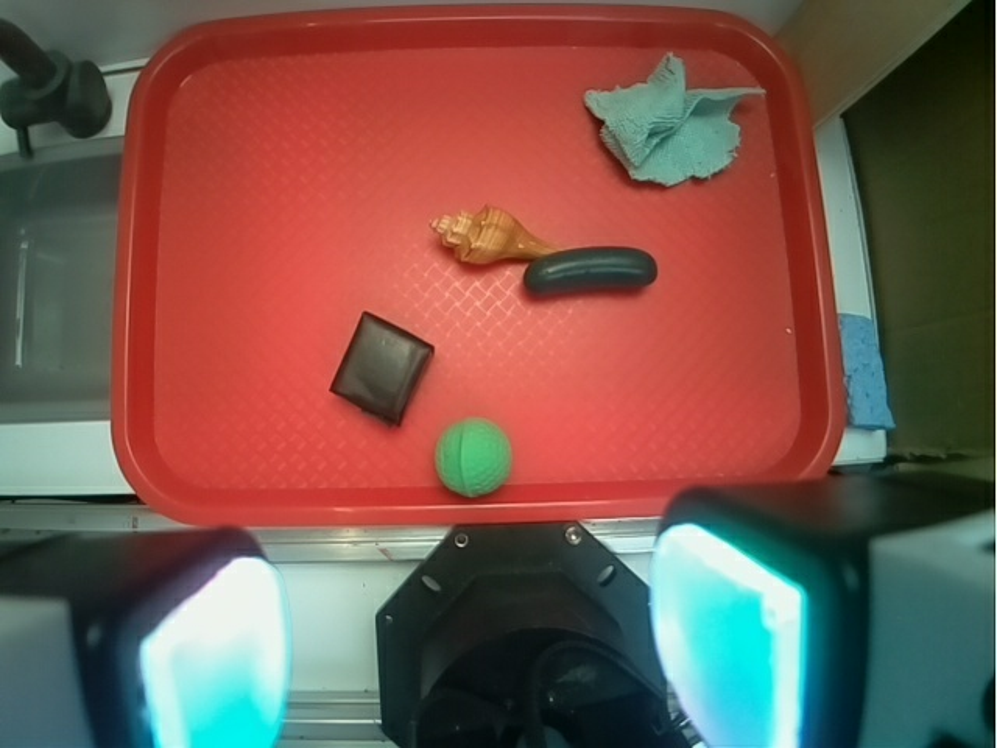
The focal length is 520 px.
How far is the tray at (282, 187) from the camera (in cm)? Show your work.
Real span ≈ 41.3 cm
Opposite edges: (117, 270), (828, 258)
Span in pixels = √((828 - 117)² + (270 - 258)²) = 711 px
Depth = focal length · real span / span in pixels = 520 · 41.3 / 711 = 30.2 cm
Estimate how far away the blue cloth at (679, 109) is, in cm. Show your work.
Real span ≈ 7.2 cm
Opposite edges: (659, 66), (711, 175)
Span in pixels = √((711 - 659)² + (175 - 66)²) = 121 px
Depth = focal length · real span / span in pixels = 520 · 7.2 / 121 = 30.9 cm
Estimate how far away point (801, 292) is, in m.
0.295
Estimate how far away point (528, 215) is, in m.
0.303
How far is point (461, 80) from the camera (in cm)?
30.9
